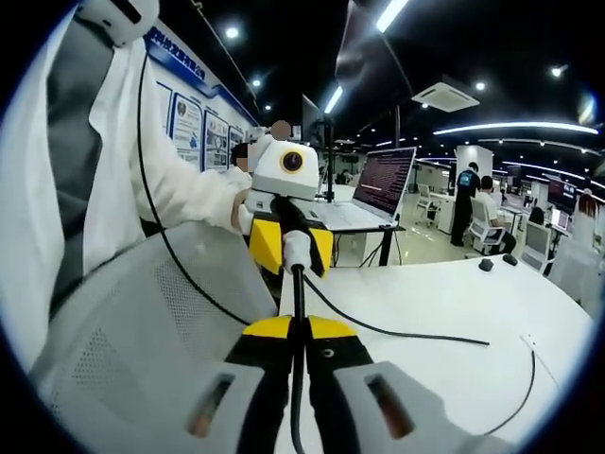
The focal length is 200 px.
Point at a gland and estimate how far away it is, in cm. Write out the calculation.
Location: (295, 250)
Opposite edges: (282, 252), (309, 251)
Apparent size = sqrt((309 - 282)^2 + (252 - 251)^2) = 27 px
Physical size: about 2.0 cm
Distance from the camera = focal length * physical size / apparent size = 200 * 2.0 / 27 = 14.8 cm
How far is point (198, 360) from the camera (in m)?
0.189
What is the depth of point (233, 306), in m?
0.298
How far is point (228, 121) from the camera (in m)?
2.987
